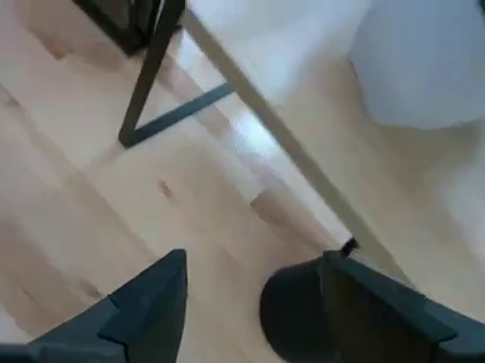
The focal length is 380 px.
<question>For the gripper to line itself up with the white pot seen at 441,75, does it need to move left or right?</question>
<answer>right</answer>
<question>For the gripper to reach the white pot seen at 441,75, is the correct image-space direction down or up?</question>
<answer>up</answer>
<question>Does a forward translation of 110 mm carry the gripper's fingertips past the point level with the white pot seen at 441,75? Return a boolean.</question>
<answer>true</answer>
